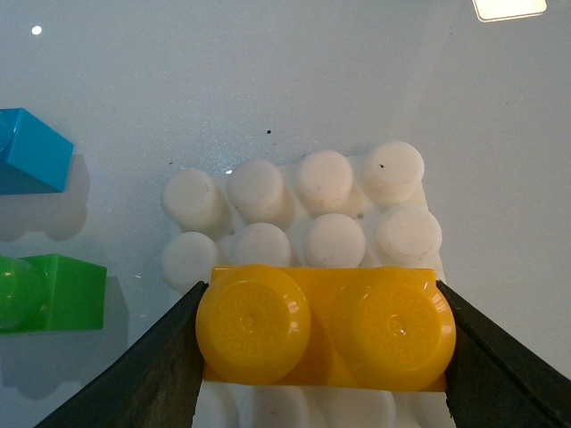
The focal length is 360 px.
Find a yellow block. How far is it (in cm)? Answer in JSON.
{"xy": [326, 334], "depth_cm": 8.5}
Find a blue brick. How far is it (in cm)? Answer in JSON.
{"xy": [31, 154], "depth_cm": 17.9}
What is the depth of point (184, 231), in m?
0.171
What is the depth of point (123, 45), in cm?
23.6
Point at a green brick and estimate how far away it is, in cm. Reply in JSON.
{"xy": [62, 292], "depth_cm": 14.6}
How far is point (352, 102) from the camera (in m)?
0.203
